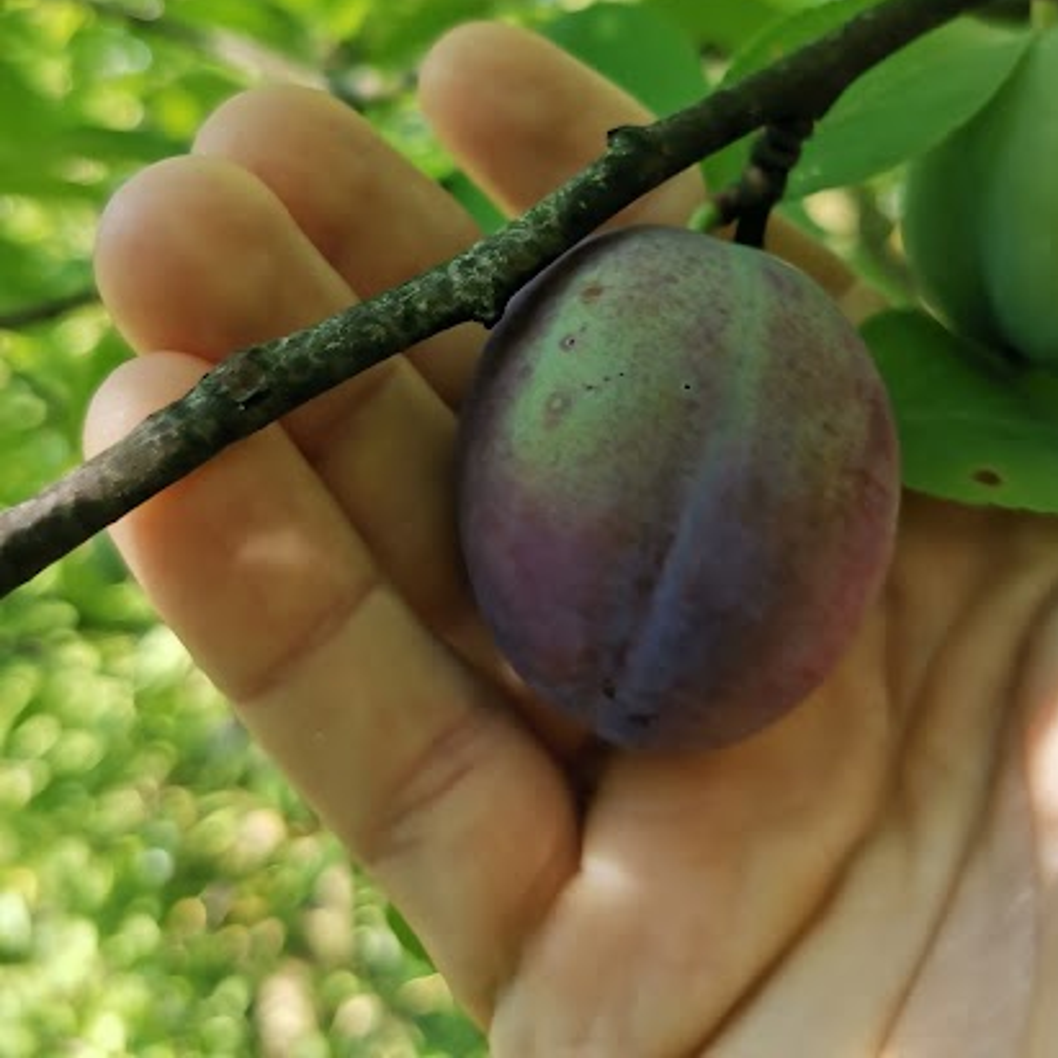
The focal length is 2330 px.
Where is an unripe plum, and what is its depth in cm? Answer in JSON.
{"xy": [675, 485], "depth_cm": 20.4}
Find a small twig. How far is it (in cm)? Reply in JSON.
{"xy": [763, 178], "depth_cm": 22.2}
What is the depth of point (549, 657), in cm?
21.0
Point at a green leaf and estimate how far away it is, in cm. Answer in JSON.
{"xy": [909, 104], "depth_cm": 23.2}
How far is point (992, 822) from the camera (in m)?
0.24
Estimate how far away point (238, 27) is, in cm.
31.3
